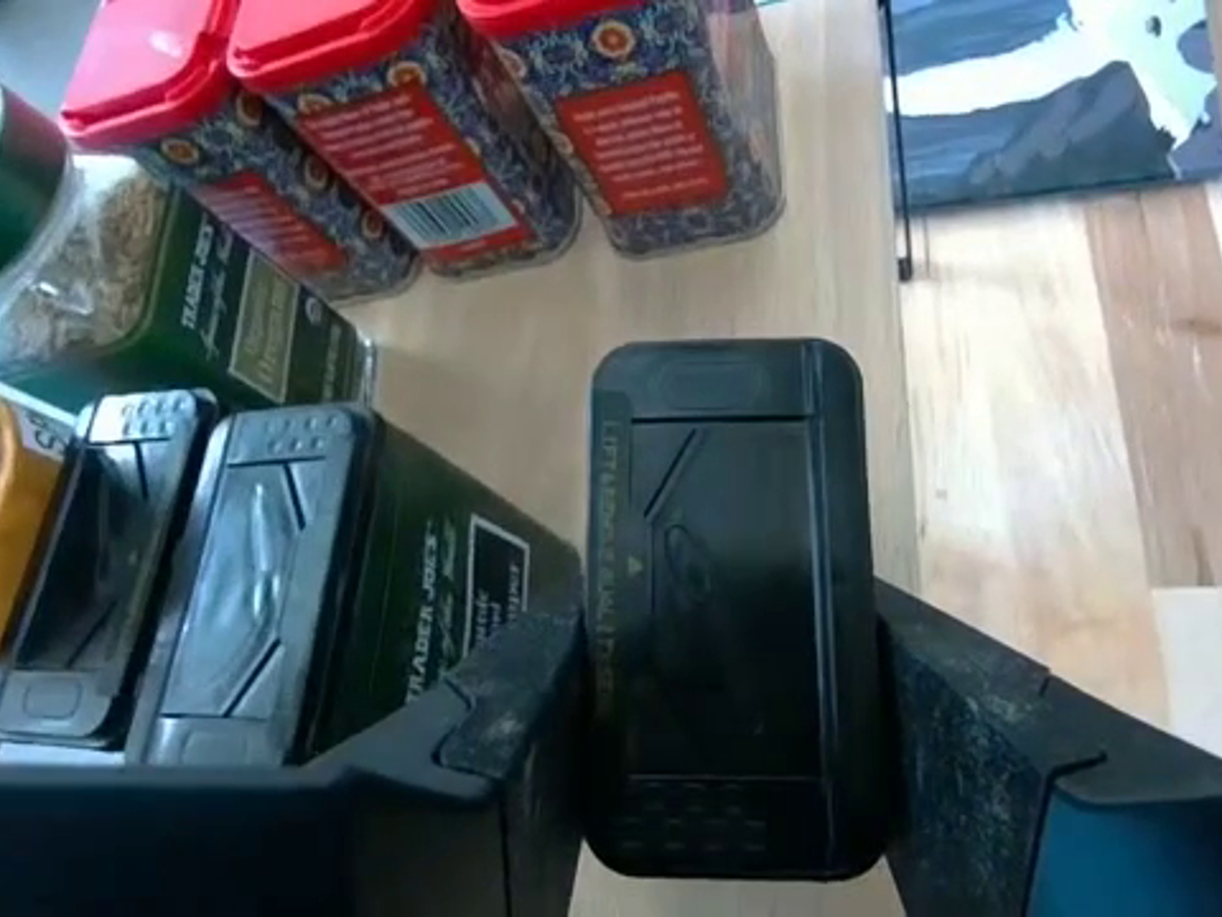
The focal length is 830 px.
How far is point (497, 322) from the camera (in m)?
0.227
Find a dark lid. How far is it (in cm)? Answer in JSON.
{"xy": [59, 696], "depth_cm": 12.1}
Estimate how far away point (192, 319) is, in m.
0.174
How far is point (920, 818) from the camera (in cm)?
7.9
